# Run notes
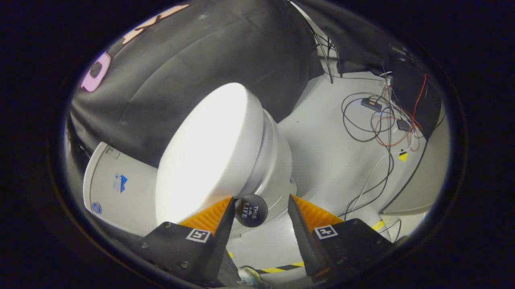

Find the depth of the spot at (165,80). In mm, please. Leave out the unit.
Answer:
380
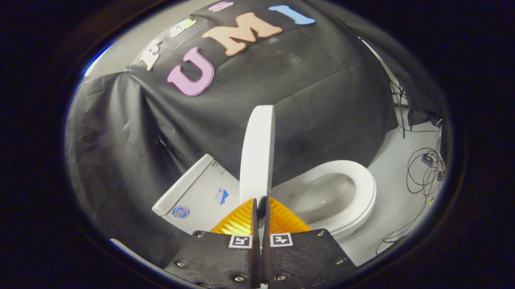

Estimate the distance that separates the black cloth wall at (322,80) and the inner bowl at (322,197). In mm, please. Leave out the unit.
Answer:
608
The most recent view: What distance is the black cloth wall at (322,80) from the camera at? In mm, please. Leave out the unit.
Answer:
511
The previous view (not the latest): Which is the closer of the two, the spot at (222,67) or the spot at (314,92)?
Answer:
spot at (222,67)
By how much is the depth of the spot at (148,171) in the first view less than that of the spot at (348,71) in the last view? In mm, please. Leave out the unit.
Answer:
110
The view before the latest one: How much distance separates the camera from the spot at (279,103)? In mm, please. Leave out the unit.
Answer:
683
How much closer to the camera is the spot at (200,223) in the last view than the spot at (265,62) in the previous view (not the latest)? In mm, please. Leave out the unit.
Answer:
200
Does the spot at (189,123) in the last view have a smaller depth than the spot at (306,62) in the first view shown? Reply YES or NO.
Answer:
NO
